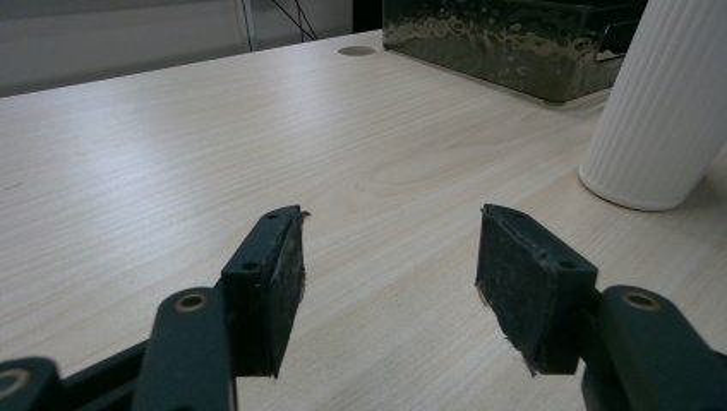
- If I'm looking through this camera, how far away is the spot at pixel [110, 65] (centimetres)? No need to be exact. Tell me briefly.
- Approximately 127 centimetres.
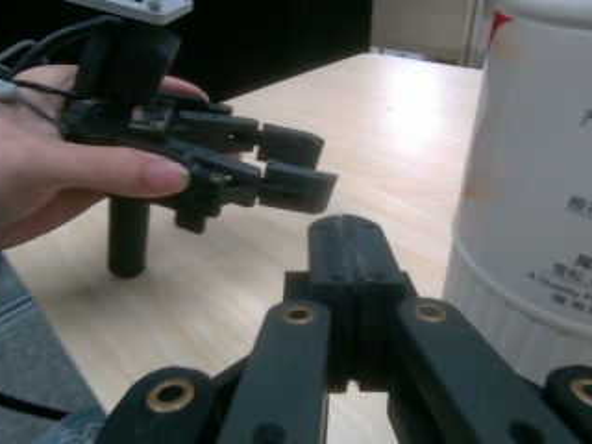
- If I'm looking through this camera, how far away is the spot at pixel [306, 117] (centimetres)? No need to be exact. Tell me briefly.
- Approximately 47 centimetres.
